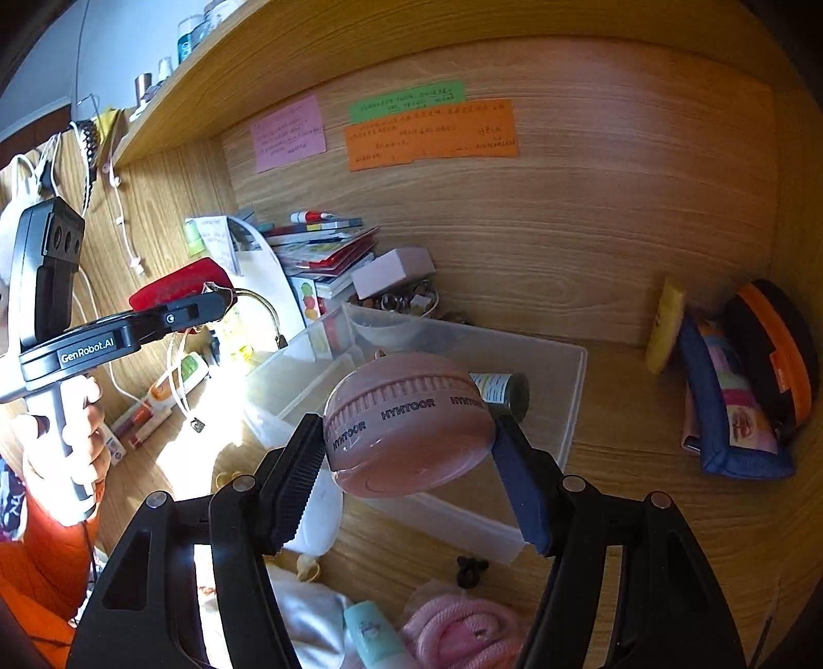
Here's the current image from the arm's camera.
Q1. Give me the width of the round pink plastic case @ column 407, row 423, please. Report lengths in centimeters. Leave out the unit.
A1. 5.4

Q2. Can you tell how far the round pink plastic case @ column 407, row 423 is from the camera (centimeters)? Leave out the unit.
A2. 9.0

